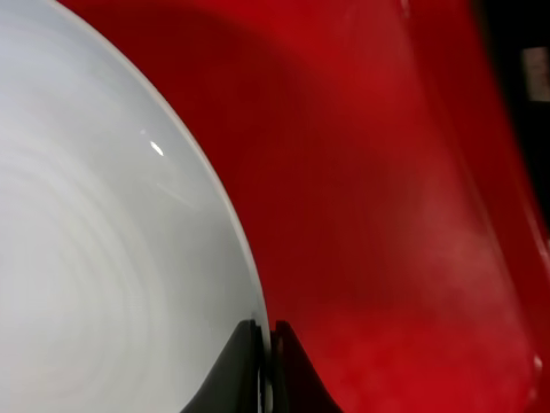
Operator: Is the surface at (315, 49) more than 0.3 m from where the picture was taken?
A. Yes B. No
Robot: B
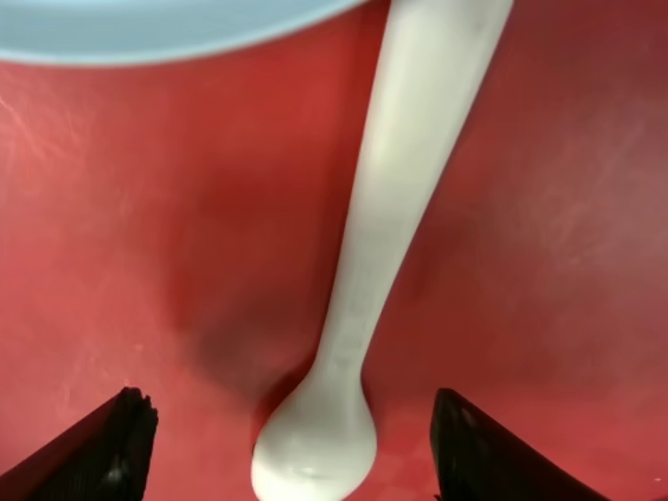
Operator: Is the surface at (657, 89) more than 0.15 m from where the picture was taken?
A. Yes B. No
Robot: B
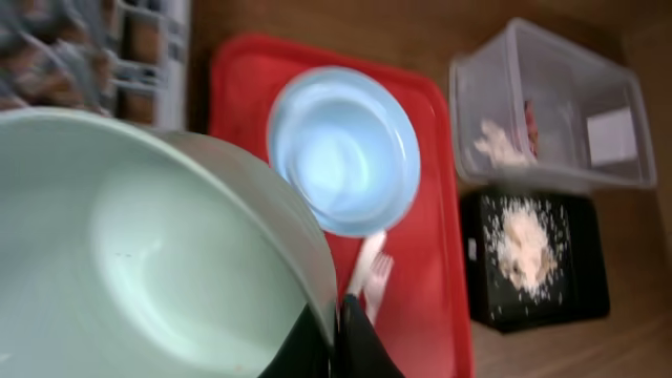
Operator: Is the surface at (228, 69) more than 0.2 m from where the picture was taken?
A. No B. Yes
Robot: B
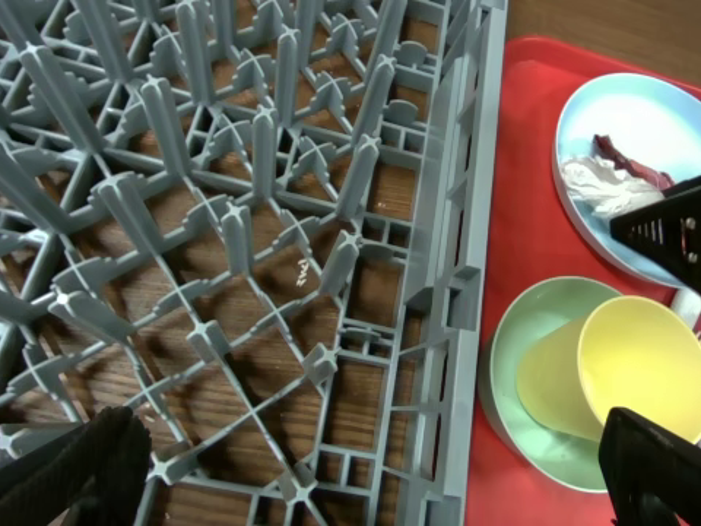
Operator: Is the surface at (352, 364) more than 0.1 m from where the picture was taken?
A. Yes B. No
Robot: A
